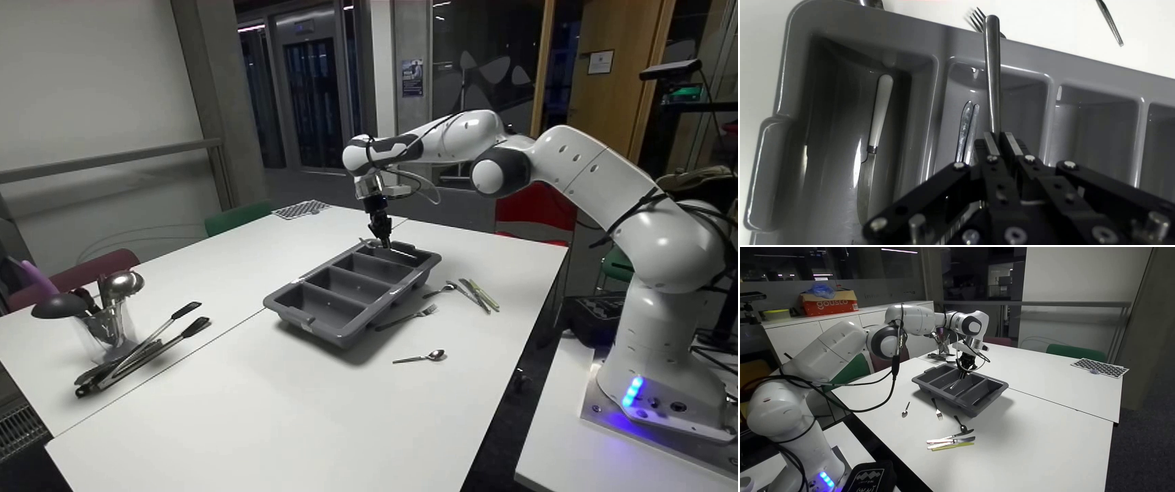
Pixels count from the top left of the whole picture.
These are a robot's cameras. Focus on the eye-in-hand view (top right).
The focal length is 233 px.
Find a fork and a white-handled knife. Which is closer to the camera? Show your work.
Fork: at (992, 68), depth ~ 17.3 cm
White-handled knife: at (881, 102), depth ~ 30.4 cm
Comparison: 17.3 < 30.4
Closer to the camera: fork
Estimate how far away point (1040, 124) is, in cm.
25.6
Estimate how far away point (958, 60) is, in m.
0.232
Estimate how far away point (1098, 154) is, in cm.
31.8
